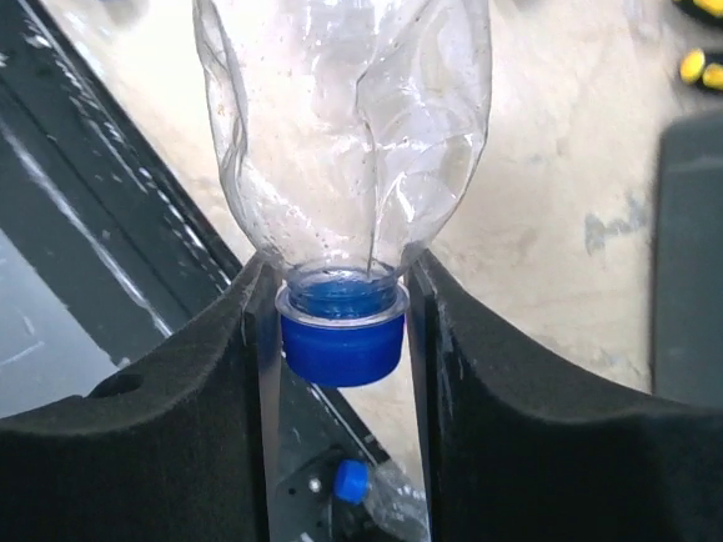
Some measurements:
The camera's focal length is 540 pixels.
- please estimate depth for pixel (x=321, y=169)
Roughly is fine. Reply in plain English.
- Close to 120 mm.
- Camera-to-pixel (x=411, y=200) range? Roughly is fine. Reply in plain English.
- The camera is 122 mm from pixel (x=411, y=200).
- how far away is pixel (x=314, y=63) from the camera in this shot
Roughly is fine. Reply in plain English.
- I'd estimate 116 mm.
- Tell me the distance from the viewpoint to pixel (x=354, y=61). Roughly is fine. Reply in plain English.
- About 117 mm from the camera.
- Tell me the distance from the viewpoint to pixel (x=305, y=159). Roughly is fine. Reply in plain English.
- Maybe 120 mm.
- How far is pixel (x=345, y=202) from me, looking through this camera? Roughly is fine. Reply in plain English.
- Maybe 121 mm.
